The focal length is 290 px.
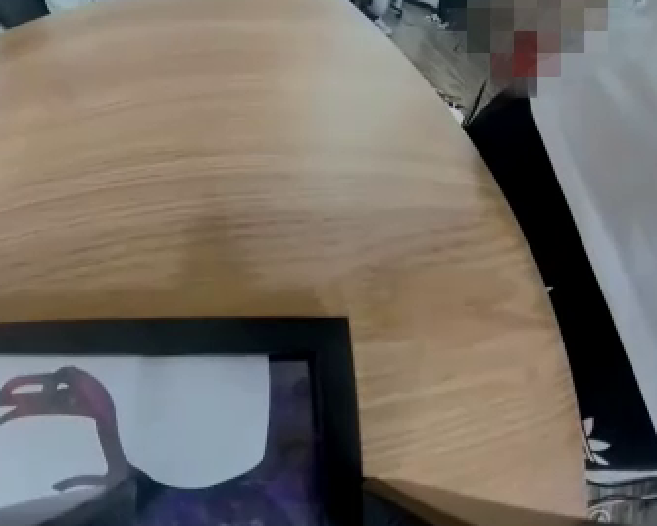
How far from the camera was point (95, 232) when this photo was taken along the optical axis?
12.5 cm

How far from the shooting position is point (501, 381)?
143mm

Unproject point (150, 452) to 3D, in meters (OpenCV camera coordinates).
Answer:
(-0.056, 0.060, 0.071)

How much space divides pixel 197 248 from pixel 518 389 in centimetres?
18.1

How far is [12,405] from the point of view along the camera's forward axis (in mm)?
60

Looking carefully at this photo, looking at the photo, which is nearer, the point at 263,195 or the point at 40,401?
the point at 40,401

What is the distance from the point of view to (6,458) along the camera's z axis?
0.164 feet

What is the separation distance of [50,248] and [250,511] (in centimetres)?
15.9

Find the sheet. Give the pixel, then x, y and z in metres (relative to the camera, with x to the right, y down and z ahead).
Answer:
(106, 401), at (-0.073, 0.044, 0.073)

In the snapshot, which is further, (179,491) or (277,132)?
(277,132)

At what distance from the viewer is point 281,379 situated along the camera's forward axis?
0.094 meters

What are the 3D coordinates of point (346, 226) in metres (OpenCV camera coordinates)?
(0.009, -0.019, 0.164)

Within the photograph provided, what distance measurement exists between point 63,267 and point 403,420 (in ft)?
0.583

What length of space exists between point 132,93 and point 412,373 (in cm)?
26.9

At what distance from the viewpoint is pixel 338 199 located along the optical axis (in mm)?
173

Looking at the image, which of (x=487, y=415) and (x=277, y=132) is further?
(x=277, y=132)

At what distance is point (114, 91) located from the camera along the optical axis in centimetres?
19.1

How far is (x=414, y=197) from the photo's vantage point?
0.192 meters
